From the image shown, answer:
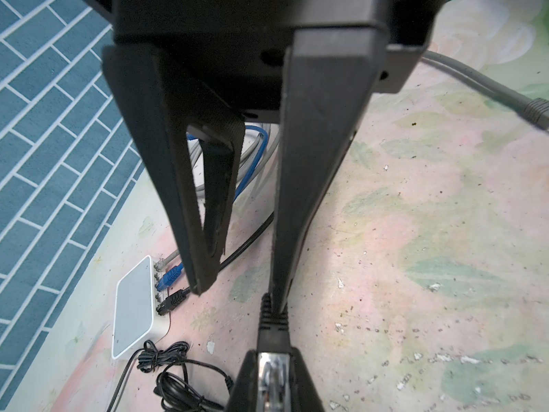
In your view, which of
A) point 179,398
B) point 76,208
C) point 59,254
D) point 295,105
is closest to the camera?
point 295,105

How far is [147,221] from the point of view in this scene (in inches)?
16.86

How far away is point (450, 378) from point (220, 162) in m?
0.170

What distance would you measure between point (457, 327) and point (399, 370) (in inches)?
1.68

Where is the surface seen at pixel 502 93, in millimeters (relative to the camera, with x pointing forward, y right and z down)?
(204, 190, -86)

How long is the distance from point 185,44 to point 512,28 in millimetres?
329

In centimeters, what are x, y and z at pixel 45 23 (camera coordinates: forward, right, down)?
(48.7, -45.9, -34.2)

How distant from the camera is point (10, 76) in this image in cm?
43.1

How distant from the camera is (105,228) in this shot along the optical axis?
1.732 ft

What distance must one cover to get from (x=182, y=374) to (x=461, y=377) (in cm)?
22.6

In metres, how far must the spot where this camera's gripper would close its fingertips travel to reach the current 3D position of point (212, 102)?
0.097

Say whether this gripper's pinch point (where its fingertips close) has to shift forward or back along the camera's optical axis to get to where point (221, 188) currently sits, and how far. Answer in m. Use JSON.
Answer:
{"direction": "forward", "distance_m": 0.020}

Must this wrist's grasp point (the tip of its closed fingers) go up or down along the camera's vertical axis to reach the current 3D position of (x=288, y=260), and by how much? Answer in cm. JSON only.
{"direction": "up", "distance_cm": 4.2}

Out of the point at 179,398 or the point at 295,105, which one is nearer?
the point at 295,105

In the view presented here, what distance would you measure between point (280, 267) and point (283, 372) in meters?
0.036

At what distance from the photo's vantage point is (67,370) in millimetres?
316

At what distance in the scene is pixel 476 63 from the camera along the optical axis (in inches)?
9.40

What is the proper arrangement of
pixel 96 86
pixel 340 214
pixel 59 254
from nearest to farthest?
pixel 340 214 < pixel 59 254 < pixel 96 86

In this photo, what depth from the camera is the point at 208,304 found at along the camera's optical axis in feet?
0.808

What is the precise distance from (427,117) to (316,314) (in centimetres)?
20.5

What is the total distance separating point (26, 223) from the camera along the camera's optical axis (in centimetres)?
42.1

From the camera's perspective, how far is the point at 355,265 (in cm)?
18.9

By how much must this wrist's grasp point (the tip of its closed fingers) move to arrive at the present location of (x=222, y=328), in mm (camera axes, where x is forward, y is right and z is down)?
(130, -49, 55)

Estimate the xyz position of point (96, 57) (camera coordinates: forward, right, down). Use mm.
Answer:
(556, -412, -319)

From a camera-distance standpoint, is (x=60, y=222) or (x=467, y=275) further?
(x=60, y=222)

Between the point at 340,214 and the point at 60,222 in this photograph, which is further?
the point at 60,222

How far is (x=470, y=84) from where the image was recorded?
0.228m
